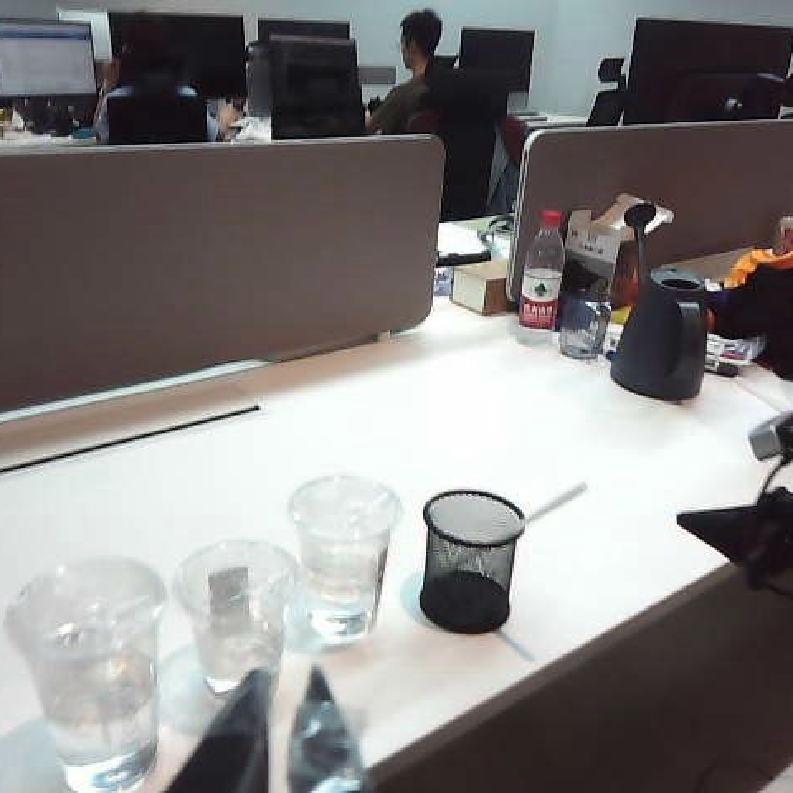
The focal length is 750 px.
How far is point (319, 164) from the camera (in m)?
1.098
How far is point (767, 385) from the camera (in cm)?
121.9
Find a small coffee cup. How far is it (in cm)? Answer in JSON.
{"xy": [235, 612], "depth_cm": 53.4}
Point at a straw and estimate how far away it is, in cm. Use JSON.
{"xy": [555, 501], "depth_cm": 79.4}
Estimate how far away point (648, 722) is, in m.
1.489
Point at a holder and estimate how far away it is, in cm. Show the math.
Position in the image: (471, 557)
Edge pixels: (468, 634), (476, 492)
Apparent span = sqrt((476 - 468)**2 + (634 - 492)**2) = 142 px
True span ~ 12.6 cm
Distance = focal length * true span / apparent span = 750 * 12.6 / 142 = 66.5 cm
